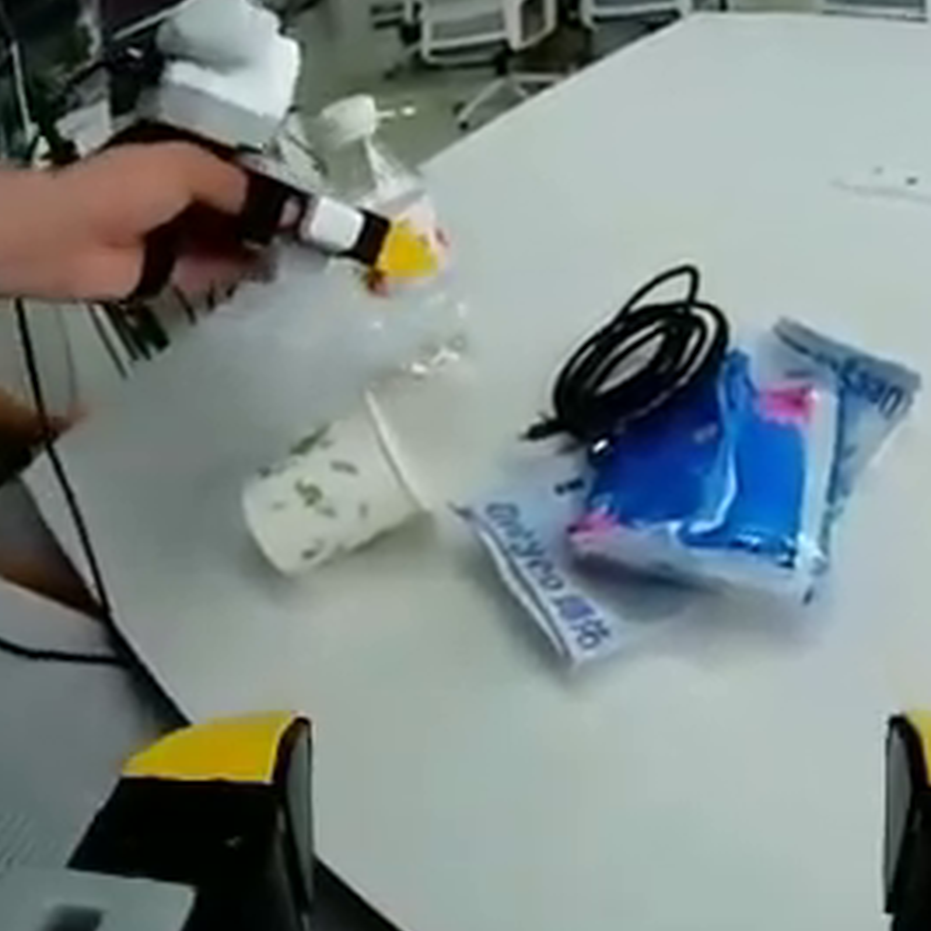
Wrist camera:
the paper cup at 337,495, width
Roughly 5.4 cm.
